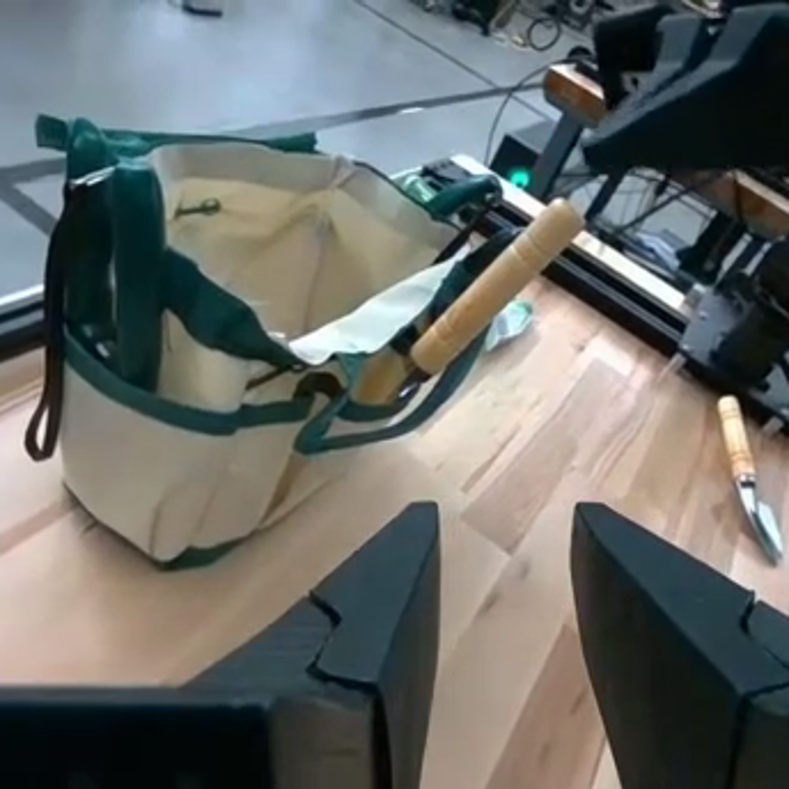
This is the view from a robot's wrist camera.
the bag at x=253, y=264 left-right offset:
Left by 11.5 cm
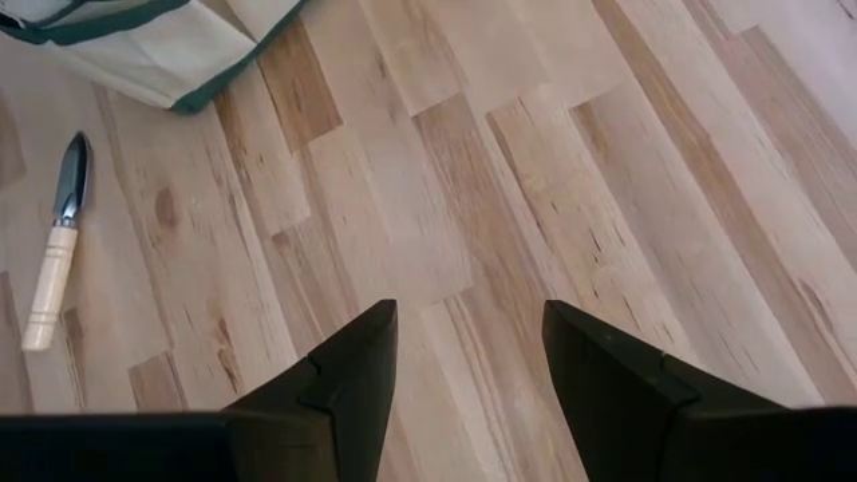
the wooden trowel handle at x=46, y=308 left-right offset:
Left by 30.1 cm
